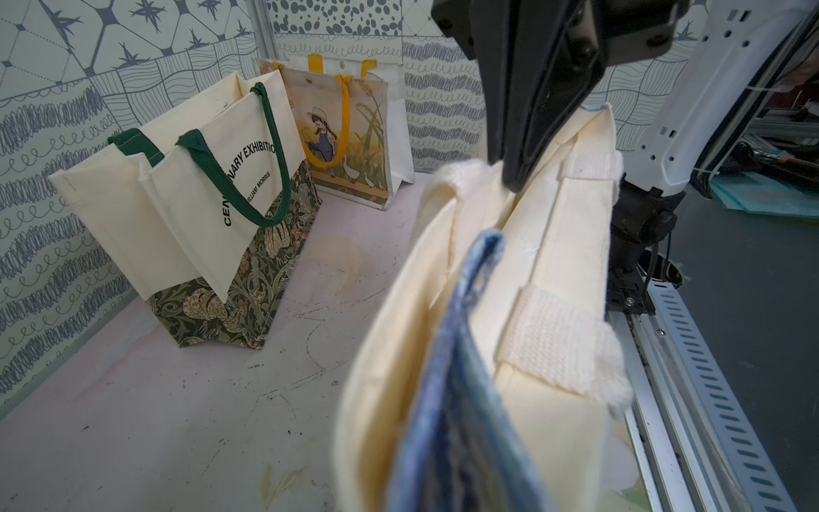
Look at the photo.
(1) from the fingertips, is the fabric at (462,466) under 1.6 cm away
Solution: no
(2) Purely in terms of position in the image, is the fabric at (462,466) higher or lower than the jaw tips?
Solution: lower
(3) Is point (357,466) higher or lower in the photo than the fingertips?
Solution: lower
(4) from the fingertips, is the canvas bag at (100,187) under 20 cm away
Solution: no
